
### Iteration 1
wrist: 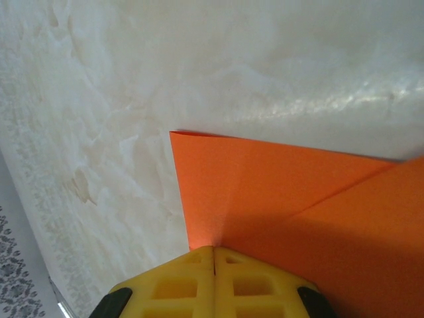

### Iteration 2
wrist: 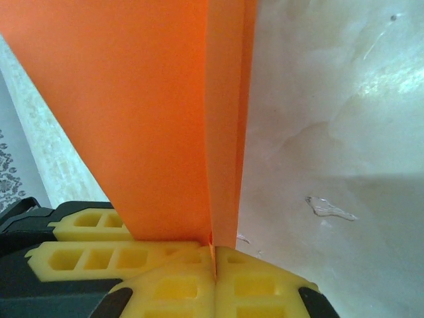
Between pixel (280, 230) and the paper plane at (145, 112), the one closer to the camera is the paper plane at (145, 112).
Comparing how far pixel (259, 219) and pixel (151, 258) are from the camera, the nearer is pixel (151, 258).
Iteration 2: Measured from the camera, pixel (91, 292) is 7.9 cm away.
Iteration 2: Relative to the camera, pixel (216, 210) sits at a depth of 10.1 cm.
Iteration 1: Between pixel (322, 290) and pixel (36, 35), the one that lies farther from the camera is pixel (36, 35).
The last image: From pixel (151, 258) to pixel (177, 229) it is 1.4 cm.
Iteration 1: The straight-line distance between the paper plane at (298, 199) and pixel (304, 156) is 1.1 cm.
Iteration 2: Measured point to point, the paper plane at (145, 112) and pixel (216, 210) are 4.6 cm apart.
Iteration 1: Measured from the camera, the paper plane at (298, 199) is 6.3 cm away.
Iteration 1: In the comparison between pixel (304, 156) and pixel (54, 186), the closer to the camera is pixel (304, 156).
